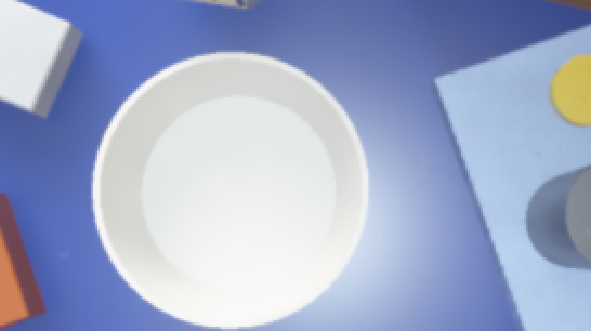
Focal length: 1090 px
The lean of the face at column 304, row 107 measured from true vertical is 21 degrees.
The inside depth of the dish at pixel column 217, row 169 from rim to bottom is 24 mm.
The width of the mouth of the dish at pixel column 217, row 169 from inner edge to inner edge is 78 mm.
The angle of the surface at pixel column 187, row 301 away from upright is 20 degrees.
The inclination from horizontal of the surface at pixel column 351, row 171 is 70 degrees.
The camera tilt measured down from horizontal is 85 degrees.
